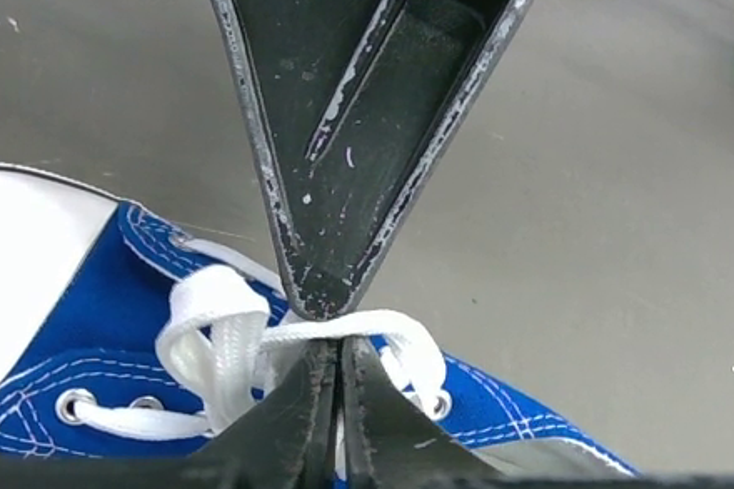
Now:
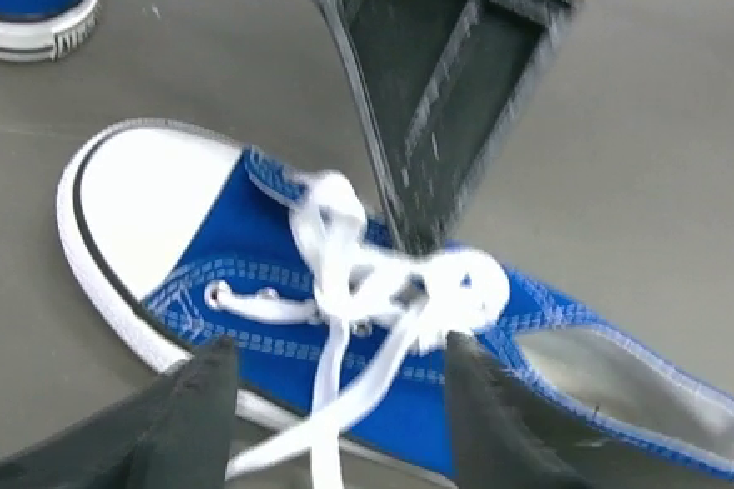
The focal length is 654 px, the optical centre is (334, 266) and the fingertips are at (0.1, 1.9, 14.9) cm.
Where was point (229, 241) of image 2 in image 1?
[94, 331]
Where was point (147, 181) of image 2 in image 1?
out of view
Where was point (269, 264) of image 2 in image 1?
[150, 362]
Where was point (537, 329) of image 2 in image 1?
[505, 441]
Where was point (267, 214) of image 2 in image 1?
[150, 293]
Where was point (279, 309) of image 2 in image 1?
[162, 422]
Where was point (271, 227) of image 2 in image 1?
[154, 311]
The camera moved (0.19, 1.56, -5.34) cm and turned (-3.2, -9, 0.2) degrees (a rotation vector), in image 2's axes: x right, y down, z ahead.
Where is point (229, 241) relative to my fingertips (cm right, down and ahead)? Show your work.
Same point in image 1: (94, 331)
Lens distortion: small
Corrected for the turn = (94, 331) rotated by (3.2, 9, -0.2) degrees = (206, 293)
Disparity in y = 293 - 241 = 52 px
Pixels from centre = 293 - 266 = 27 px
Depth = (focal length · move down - pixels from centre · move ahead) / disparity = (654 · 1.56 - 27 · (-5.34)) / 52 = (1020.24 - (-144.18)) / 52 = 1164.42 / 52 = 22.4 cm
Right of the camera = (x - centre x) · depth / focal length = (229 - 334) · 22.4 / 654 = -3.6 cm
Down from the camera = (y - centre y) · depth / focal length = (241 - 266) · 22.4 / 654 = -0.9 cm
Offset = (right, down, depth) - fingertips = (-3.6, -0.9, 22.4) - (0.1, 1.9, 14.9) = (-3.7, -2.8, 7.5) cm
Between the fingers? no
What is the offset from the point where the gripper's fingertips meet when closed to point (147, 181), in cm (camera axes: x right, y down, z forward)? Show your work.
Same point in image 1: out of view, so can't triangulate
Depth by eye ≈ 22.9 cm
Right of the camera = (x - centre x) · depth / focal length = (147 - 334) · 22.9 / 654 = -6.5 cm
Down from the camera = (y - centre y) · depth / focal length = (181 - 266) · 22.9 / 654 = -3.0 cm
Offset = (right, down, depth) - fingertips = (-6.5, -3.0, 22.9) - (0.1, 1.9, 14.9) = (-6.6, -4.9, 8.0) cm
Between the fingers? no
